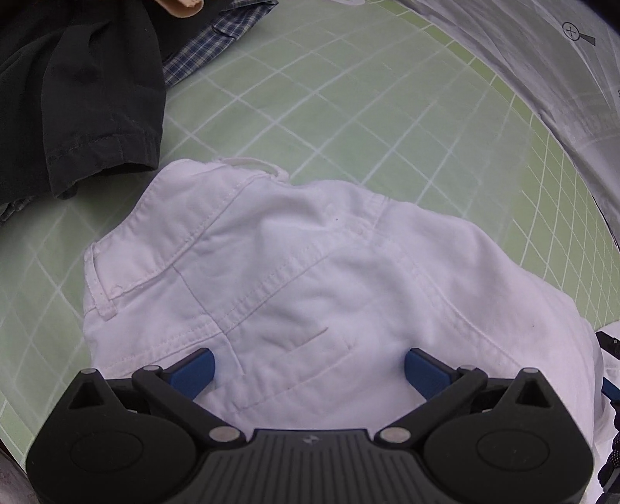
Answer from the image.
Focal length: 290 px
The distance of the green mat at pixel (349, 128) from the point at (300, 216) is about 0.10 m.
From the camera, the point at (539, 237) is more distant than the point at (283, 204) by 0.08 m.
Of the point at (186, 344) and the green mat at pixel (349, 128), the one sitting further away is the green mat at pixel (349, 128).
